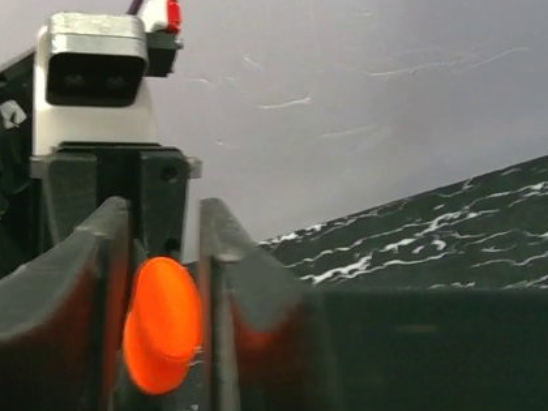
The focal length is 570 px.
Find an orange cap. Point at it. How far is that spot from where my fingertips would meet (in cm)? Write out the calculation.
Where the fingertips would meet: at (159, 207), depth ≈ 14.9 cm
Orange cap: at (163, 313), depth ≈ 14.3 cm
Ahead = object depth - fingertip depth = 14.3 - 14.9 = -0.6 cm
Right of the fingertips ≈ 0.1 cm
Down from the fingertips ≈ 2.6 cm
Straight-line distance = √(ahead² + right² + down²) = √((-0.6)² + 0.1² + 2.6²) = 2.7 cm
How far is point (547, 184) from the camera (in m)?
0.560
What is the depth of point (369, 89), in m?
0.644
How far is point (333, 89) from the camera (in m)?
0.650
